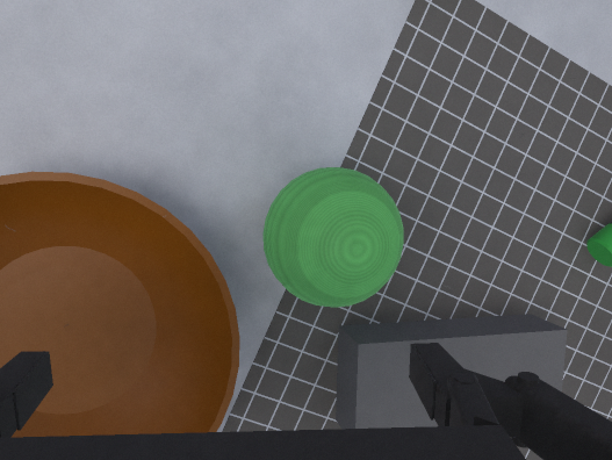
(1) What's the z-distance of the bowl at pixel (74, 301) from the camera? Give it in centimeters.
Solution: about 22.4 cm
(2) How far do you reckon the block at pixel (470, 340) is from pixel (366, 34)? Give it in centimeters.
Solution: about 14.6 cm
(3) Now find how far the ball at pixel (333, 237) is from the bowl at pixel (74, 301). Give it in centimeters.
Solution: about 11.3 cm
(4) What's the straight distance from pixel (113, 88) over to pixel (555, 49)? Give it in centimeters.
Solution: about 20.9 cm
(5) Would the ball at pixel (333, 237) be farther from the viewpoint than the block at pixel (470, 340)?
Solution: no
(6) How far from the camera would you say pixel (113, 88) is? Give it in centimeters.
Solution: about 22.1 cm
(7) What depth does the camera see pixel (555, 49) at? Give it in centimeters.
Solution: about 27.4 cm
